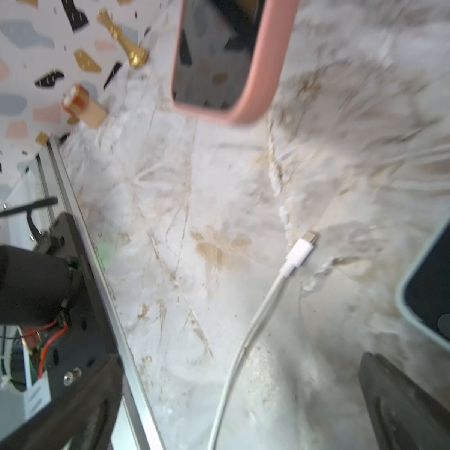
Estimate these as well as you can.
To center the pink-cased phone on the gripper's axis, what sideways and vertical motion is required? Give it in millimeters. Number only. Count right and up as positive. Answer: [1, 83]
Along the approach axis only, how far from the fingertips to the pink-cased phone? Give it in millimeters. Number only. Answer: 24
